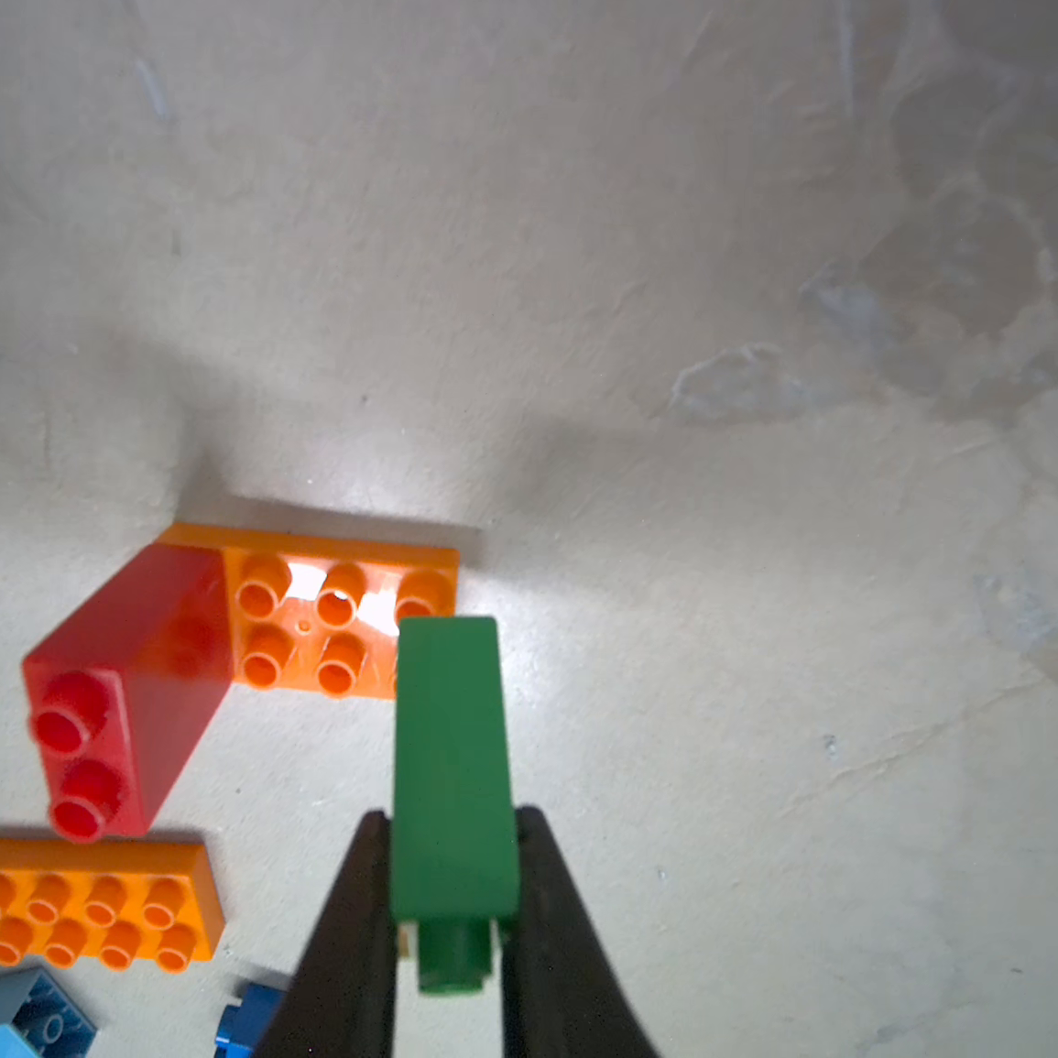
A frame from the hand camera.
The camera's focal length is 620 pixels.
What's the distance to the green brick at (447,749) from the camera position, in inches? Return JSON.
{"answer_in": 3.5}
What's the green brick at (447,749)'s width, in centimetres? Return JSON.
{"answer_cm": 1.6}
